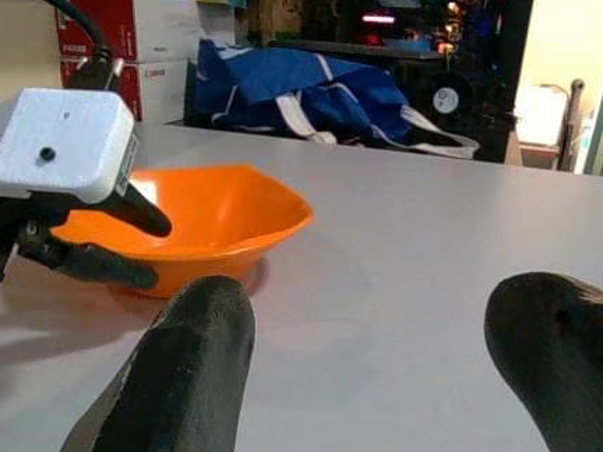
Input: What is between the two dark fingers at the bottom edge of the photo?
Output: Nothing, they are empty
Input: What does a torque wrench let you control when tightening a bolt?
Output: It lets you control how much turning force is applied to the bolt.
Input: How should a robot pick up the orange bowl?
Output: Grip its rim gently and keep it level
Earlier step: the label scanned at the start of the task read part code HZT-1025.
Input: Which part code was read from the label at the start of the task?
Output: The part code was HZT-1025.
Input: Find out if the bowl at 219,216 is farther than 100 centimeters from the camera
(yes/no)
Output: No
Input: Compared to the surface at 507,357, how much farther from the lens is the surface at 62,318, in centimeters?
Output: Roughly 25.2 centimeters
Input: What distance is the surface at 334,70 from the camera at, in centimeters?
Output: Roughly 93.8 centimeters
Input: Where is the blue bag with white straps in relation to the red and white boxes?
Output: The blue bag is next to the red and white boxes.
